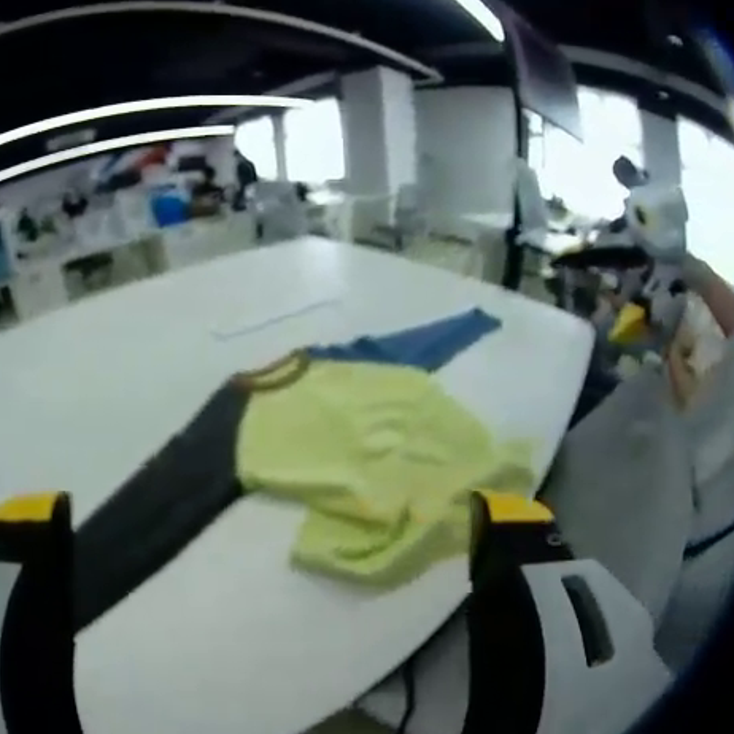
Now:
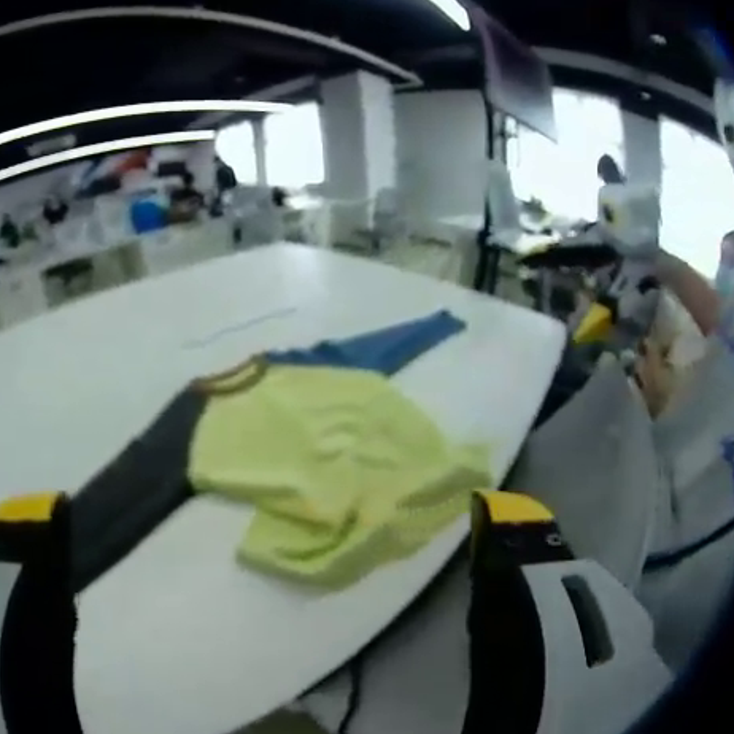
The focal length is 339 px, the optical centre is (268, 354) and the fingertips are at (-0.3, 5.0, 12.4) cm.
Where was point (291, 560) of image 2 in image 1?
[348, 560]
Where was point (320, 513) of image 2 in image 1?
[374, 512]
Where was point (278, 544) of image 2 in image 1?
[335, 544]
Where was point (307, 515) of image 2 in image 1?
[361, 514]
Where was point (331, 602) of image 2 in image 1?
[386, 602]
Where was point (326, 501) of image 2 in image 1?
[380, 499]
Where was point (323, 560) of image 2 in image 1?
[379, 559]
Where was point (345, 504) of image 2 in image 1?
[399, 502]
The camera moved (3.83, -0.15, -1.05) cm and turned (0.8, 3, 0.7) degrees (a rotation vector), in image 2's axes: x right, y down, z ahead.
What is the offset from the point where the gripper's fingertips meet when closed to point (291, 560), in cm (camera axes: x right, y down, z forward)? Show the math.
In image 1: (348, 560)
Lens distortion: too large to triangulate
Estimated depth ≈ 26.0 cm
Right of the camera ≈ 2.1 cm
Down from the camera ≈ 18.4 cm
From the fingertips = (right, down, depth) − fingertips = (2.1, 18.4, 26.0) − (-0.3, 5.0, 12.4) = (2.4, 13.4, 13.6) cm
Would the fingertips close on that exact spot? no
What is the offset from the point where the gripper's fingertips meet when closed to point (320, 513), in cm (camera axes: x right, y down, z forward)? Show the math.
In image 1: (374, 512)
Lens distortion: too large to triangulate
Estimated depth ≈ 29.8 cm
Right of the camera ≈ 5.0 cm
Down from the camera ≈ 15.4 cm
From the fingertips = (right, down, depth) − fingertips = (5.0, 15.4, 29.8) − (-0.3, 5.0, 12.4) = (5.3, 10.4, 17.4) cm
Would the fingertips close on that exact spot? no
